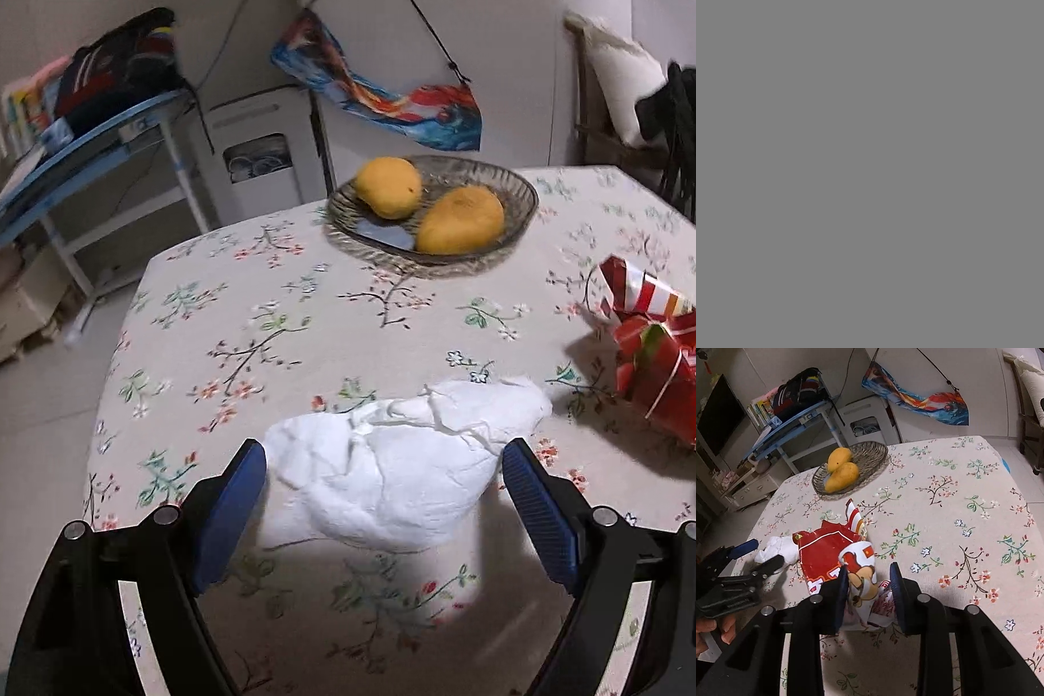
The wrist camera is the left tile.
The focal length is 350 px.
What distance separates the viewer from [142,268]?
3.795 feet

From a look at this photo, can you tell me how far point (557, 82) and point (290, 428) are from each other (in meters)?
1.30

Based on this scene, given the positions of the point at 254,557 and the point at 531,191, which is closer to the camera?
the point at 254,557

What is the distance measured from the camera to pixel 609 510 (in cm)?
6.1

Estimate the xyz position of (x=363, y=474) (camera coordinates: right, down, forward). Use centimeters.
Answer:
(0.5, 4.2, 11.3)

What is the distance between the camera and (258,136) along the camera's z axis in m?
0.85

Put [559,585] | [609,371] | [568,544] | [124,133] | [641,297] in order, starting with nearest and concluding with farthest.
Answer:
[568,544], [559,585], [641,297], [609,371], [124,133]

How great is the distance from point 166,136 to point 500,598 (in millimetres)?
1141

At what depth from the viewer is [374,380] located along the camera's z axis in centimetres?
15.3

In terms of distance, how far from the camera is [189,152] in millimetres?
872

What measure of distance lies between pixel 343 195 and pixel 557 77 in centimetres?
114.4

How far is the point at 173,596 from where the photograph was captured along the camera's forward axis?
0.157ft

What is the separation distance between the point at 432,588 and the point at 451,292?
0.14 meters

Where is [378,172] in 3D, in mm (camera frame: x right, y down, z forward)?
(20, -124, 227)

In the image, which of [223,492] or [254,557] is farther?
[254,557]

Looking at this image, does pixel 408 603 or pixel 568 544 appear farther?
pixel 408 603

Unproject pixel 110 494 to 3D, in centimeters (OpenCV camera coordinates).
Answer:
(-11.7, 6.9, 13.2)

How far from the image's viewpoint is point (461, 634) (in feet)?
0.27

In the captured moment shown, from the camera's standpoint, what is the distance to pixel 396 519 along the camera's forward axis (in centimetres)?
10.5

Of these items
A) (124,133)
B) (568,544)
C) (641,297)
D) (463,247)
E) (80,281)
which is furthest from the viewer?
(80,281)

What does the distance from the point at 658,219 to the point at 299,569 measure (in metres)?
0.35

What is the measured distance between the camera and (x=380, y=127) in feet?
2.87
